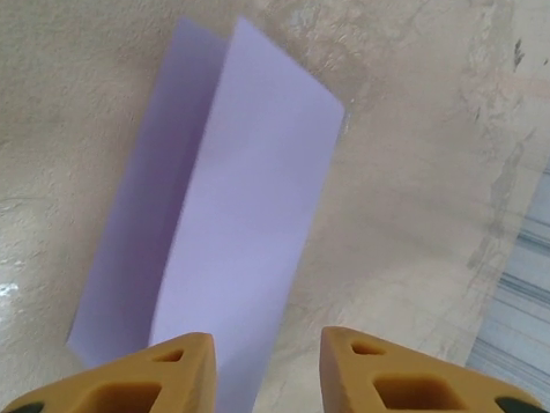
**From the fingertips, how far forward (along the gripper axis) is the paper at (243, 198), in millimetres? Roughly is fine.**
73 mm ahead.

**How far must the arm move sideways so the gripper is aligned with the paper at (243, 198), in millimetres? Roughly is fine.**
Probably 7 mm to the left.

